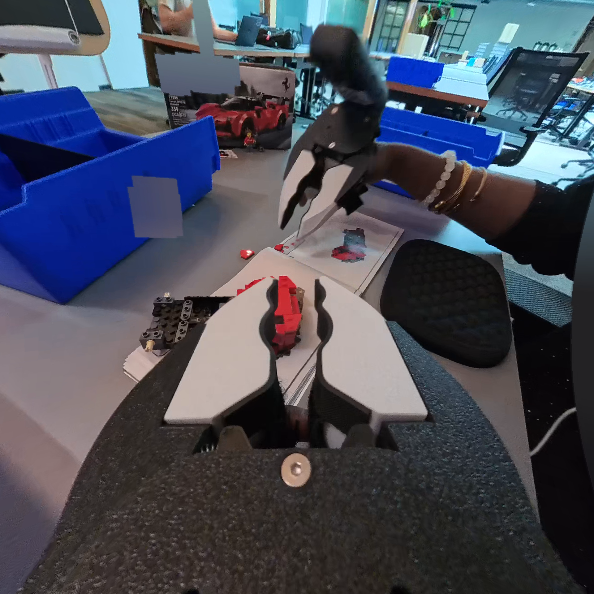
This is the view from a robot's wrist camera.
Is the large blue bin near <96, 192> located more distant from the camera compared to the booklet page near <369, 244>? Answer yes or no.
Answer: no
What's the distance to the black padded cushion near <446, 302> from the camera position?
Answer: 25.8 cm
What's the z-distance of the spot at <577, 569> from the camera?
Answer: 13.9 cm
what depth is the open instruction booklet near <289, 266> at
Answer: 29.4 cm
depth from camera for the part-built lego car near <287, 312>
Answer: 20.8 cm
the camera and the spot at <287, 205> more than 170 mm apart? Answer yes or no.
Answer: yes
